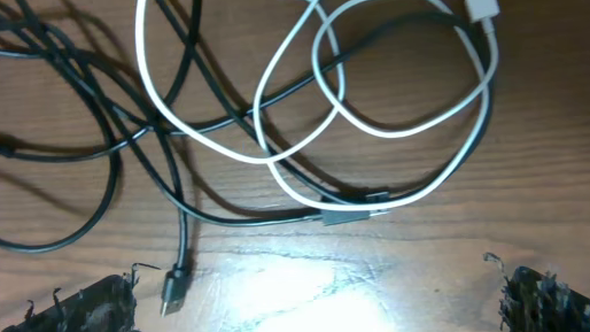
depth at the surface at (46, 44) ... 23.2 centimeters
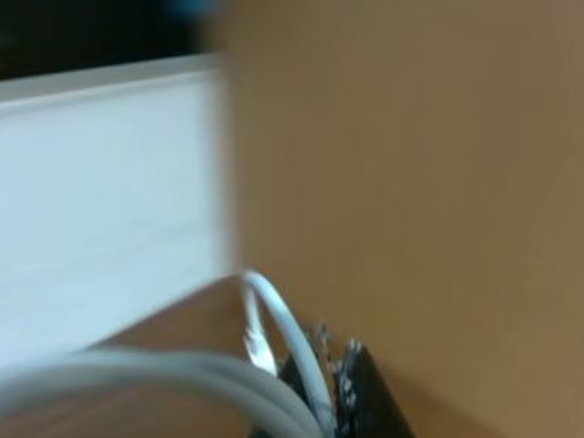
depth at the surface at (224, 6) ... 71.5 centimeters
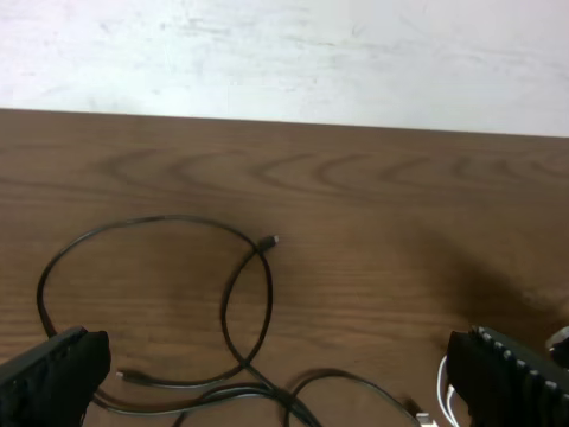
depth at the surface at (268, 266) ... 46.1 centimeters
